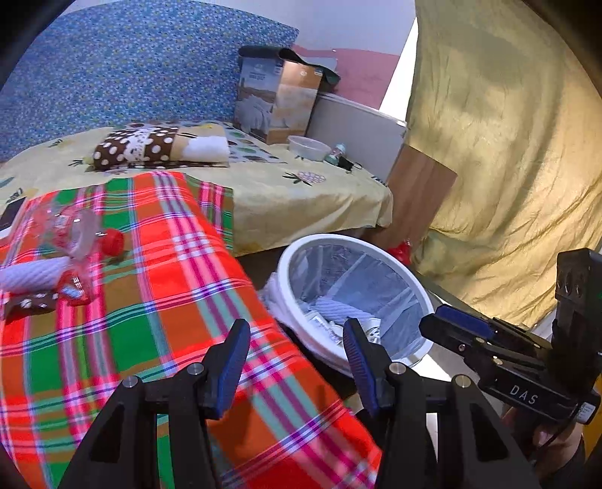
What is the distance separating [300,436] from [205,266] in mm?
194

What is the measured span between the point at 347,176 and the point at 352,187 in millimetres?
129

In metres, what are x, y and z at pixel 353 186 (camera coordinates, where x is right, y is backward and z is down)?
(0.222, -0.893, -0.319)

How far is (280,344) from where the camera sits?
20.4 cm

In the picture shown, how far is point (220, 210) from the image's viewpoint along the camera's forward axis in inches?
19.69

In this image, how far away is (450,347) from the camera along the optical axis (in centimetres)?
12.7

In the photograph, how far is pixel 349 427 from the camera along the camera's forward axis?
0.515 ft

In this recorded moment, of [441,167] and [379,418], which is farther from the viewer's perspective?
[441,167]

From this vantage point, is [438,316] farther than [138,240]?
No

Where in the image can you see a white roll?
(34, 274)

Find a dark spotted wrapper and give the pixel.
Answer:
(28, 304)

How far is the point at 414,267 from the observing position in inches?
41.78

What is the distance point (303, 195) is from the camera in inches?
28.06

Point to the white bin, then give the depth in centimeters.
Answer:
(380, 259), 39.4 centimeters

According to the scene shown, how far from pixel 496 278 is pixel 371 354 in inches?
45.64

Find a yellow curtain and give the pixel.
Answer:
(508,150)

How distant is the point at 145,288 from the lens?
19.4 cm

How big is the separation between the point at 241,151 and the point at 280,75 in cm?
45.8

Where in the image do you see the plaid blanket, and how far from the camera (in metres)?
(158, 301), 0.191 metres

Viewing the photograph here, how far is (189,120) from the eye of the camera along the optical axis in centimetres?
109.5

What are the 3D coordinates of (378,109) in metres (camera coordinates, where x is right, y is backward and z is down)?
(0.422, -0.978, -0.819)

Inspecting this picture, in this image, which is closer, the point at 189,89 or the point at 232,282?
the point at 232,282

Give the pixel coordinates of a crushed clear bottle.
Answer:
[72, 233]
